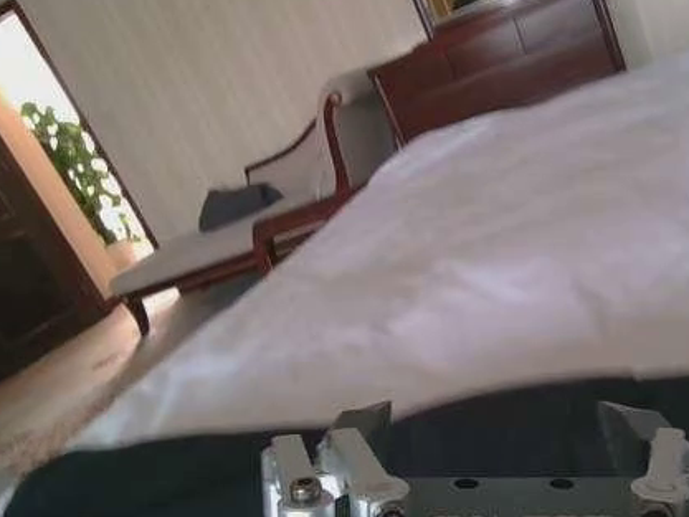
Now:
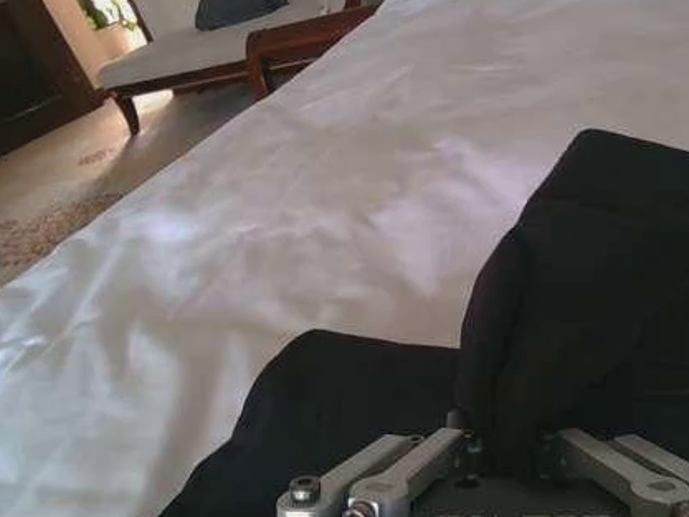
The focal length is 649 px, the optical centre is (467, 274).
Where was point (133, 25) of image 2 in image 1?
[139, 238]
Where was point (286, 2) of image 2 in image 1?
[281, 196]
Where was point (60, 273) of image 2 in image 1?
[125, 417]
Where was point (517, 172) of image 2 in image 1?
[502, 274]
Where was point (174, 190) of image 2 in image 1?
[214, 341]
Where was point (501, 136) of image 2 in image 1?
[486, 252]
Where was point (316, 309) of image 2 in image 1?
[353, 397]
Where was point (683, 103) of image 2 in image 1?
[627, 204]
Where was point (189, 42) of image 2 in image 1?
[194, 243]
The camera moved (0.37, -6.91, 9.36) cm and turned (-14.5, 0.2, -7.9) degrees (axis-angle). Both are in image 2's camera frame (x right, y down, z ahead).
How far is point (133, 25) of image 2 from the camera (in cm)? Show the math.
Same point in image 1: (139, 238)
Lens distortion: small
With the camera's turn undone = (139, 238) rotated by (14.5, -0.2, 7.9) degrees = (138, 19)
Disparity in y = 19 - 25 = -6 px, too small to triangulate
Estimated depth: about 477.8 cm
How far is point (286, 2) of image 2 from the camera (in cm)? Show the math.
Same point in image 1: (281, 196)
Lens distortion: small
With the camera's turn undone = (281, 196) rotated by (14.5, -0.2, 7.9) degrees = (290, -7)
Disparity in y = -7 - 2 = -9 px, too small to triangulate
Estimated depth: about 349.0 cm
